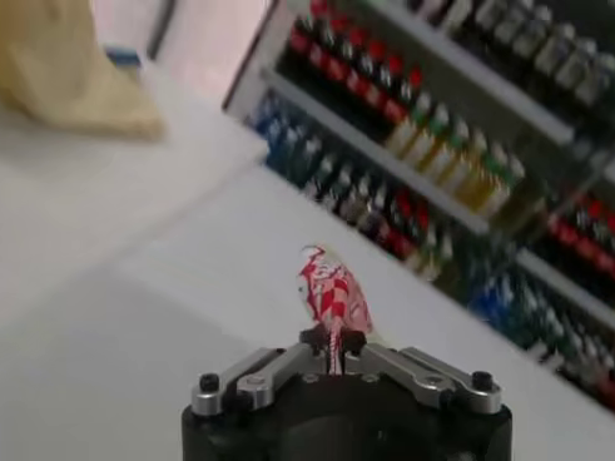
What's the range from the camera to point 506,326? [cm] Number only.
145.2
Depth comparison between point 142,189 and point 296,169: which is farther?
point 296,169
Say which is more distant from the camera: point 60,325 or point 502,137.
point 502,137
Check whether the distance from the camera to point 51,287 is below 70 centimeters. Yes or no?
Yes
